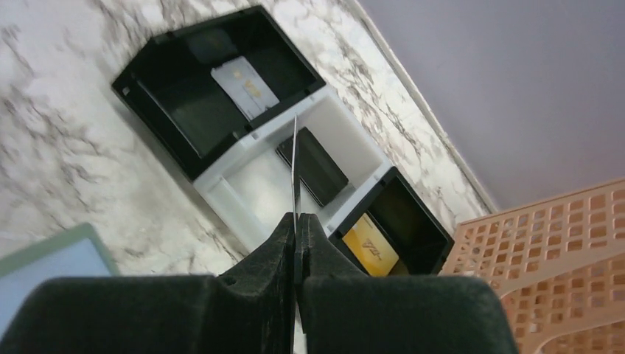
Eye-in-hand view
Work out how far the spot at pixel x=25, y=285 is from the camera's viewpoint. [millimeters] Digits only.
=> 242
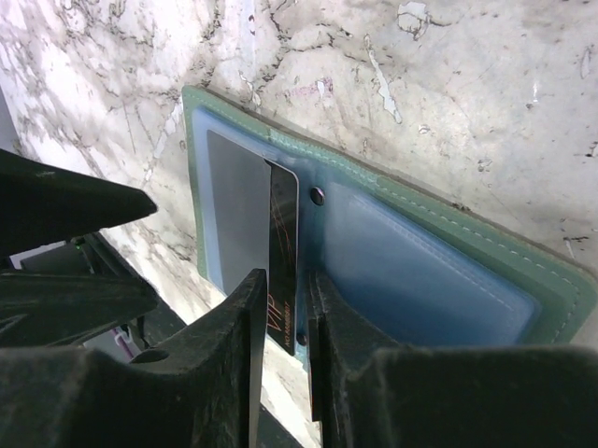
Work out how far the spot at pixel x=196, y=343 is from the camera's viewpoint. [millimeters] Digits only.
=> 80
